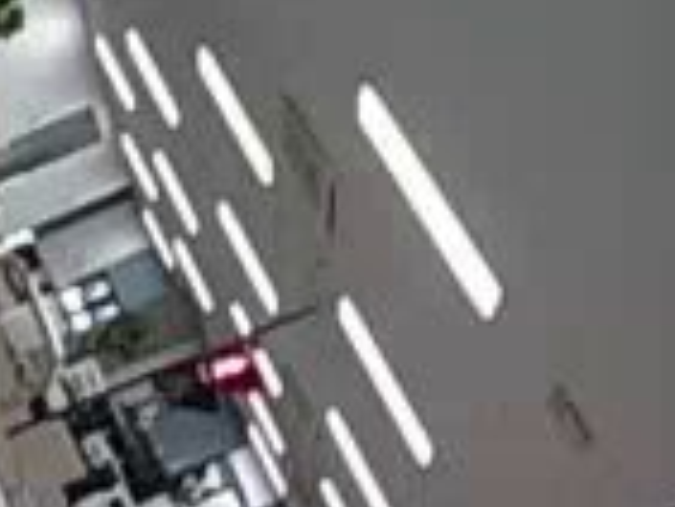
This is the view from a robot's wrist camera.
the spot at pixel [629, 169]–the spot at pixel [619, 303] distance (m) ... 0.57
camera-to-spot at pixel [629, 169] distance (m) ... 3.45
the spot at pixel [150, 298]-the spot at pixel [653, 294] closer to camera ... spot at pixel [653, 294]
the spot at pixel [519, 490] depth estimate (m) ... 5.45
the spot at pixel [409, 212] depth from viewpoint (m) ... 5.36
